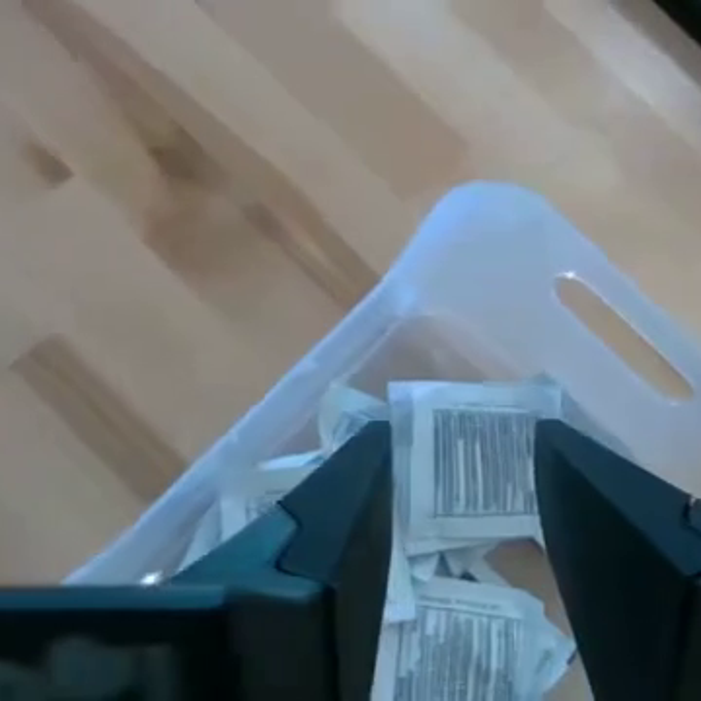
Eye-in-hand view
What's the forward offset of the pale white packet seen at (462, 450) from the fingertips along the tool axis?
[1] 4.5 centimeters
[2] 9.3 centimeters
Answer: [2]
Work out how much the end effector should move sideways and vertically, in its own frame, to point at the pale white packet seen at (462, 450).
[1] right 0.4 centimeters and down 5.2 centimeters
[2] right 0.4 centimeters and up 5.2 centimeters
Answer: [1]
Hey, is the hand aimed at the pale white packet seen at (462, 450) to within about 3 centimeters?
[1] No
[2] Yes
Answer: [1]
